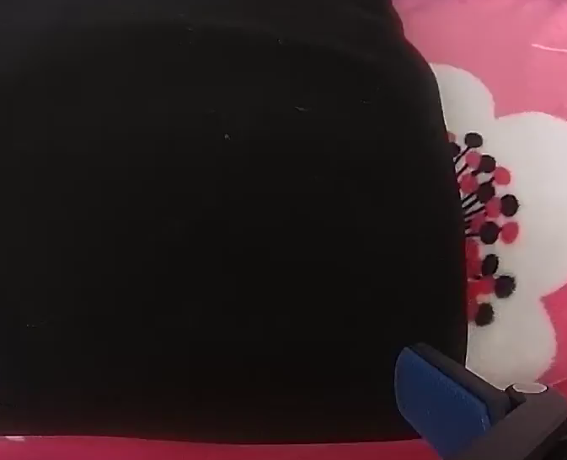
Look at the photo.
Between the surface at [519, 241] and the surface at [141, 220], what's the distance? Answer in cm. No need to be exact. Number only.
23
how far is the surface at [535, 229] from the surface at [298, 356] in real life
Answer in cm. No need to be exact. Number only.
17
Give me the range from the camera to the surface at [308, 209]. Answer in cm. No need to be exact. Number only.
34
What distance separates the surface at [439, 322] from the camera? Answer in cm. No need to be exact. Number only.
35
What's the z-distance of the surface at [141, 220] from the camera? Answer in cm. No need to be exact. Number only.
33
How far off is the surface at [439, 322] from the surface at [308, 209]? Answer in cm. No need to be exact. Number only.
10
